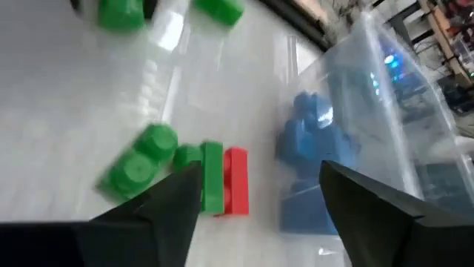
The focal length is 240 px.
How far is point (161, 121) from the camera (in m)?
0.235
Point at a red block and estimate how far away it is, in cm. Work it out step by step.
Location: (235, 170)
Edge pixels: (236, 147), (236, 214)
Apparent size = 214 - 147 = 67 px
Real size ≈ 6.4 cm
Distance from the camera = focal length * real size / apparent size = 240 * 6.4 / 67 = 22.9 cm
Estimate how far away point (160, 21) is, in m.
0.280
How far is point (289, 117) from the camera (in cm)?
34.5
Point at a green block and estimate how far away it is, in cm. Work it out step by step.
Location: (211, 147)
Edge pixels: (212, 141), (213, 213)
Apparent size = sqrt((213 - 212)^2 + (213 - 141)^2) = 72 px
Real size ≈ 6.3 cm
Distance from the camera = focal length * real size / apparent size = 240 * 6.3 / 72 = 21.0 cm
